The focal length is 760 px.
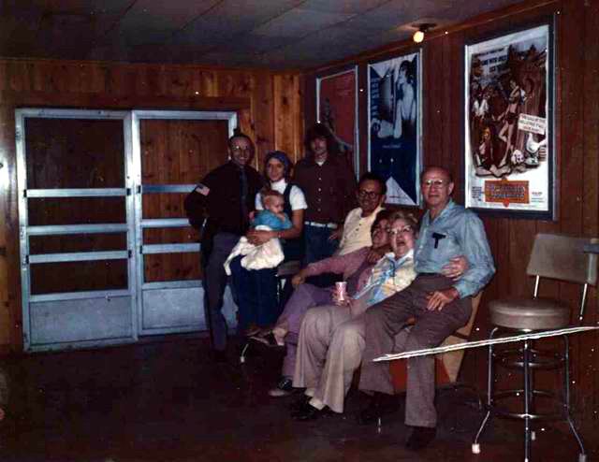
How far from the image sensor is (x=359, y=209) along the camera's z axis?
219 inches

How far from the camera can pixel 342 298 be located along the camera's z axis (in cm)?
481

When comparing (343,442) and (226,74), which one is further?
(226,74)

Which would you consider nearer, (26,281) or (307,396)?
(307,396)

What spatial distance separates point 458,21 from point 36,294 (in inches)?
166

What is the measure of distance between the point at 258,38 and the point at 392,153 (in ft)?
4.37

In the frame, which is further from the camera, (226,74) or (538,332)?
(226,74)

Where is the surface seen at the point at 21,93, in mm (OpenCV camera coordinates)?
(-2326, -1153, 6344)

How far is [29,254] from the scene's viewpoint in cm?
657

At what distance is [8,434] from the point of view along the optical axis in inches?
174

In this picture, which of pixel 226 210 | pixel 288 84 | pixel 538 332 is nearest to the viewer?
pixel 538 332

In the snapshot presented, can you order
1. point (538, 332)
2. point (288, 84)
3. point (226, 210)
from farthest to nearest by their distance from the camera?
point (288, 84), point (226, 210), point (538, 332)

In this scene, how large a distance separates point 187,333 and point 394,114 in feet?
9.43

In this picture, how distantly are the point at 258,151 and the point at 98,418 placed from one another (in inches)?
130

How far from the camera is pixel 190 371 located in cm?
580

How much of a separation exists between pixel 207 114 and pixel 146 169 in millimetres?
769

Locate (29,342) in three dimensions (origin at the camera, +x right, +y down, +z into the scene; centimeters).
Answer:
(-234, 97, 657)

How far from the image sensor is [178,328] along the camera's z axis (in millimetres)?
7090

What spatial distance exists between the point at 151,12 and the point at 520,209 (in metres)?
2.56

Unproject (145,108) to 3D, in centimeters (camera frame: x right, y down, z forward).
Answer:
(-139, -111, 684)

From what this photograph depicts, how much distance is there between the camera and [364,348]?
443cm

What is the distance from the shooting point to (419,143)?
5.50 m

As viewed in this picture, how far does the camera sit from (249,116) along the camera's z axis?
23.6 feet
